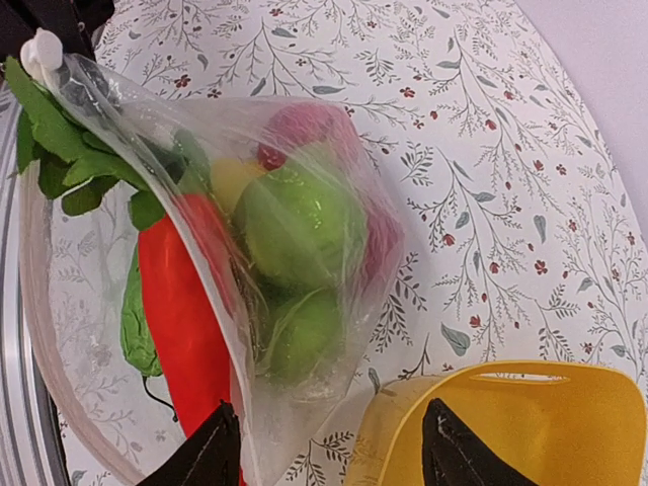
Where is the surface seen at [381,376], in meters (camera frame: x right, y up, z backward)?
(0.044, -0.107, -0.256)

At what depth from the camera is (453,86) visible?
368 millimetres

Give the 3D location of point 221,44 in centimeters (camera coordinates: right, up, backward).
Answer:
(-12.4, 23.4, -35.3)

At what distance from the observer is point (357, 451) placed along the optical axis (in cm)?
22.5

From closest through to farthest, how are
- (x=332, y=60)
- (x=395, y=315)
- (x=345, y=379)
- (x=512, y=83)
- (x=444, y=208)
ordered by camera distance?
(x=345, y=379) < (x=395, y=315) < (x=444, y=208) < (x=332, y=60) < (x=512, y=83)

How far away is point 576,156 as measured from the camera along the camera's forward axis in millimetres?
362

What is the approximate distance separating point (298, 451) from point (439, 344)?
0.143 metres

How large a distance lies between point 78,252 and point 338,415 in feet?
0.871

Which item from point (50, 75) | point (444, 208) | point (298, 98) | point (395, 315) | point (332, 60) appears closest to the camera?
point (50, 75)

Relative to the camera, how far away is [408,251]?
0.292 meters

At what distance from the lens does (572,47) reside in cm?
40.2

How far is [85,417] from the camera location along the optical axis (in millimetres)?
214

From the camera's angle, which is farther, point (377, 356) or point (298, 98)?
point (298, 98)

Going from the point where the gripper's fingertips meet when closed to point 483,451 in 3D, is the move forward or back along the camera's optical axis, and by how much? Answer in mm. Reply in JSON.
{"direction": "back", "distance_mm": 32}

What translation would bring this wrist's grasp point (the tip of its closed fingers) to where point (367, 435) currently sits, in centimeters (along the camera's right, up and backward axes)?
(2.8, -8.5, -12.2)

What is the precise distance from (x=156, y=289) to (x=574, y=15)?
2.150 ft

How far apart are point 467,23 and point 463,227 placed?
0.351 metres

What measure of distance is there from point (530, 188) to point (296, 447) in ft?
1.124

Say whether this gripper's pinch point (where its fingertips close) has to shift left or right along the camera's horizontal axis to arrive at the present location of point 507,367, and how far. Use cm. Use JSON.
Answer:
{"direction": "right", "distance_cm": 9.6}

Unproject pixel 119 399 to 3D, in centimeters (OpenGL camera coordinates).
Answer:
(-16.6, -12.8, -22.5)

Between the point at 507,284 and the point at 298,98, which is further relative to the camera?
the point at 298,98

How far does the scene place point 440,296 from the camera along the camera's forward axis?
0.283 meters

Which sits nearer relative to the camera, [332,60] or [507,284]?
[507,284]

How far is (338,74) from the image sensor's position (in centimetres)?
35.1

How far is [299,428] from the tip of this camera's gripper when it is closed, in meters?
0.162

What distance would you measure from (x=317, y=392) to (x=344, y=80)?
30.9cm

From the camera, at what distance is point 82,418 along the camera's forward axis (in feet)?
0.696
